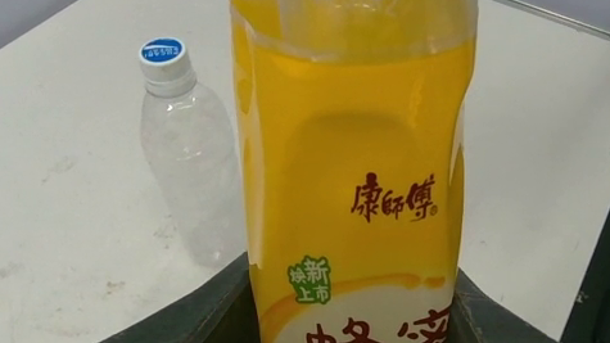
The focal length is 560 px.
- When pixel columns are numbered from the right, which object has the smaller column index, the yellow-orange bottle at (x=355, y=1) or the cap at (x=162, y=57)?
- the yellow-orange bottle
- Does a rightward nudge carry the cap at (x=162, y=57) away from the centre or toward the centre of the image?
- toward the centre
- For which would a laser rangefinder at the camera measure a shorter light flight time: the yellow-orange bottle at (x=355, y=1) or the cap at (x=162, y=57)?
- the yellow-orange bottle
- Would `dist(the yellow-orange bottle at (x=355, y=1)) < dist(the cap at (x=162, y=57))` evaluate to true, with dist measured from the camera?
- yes
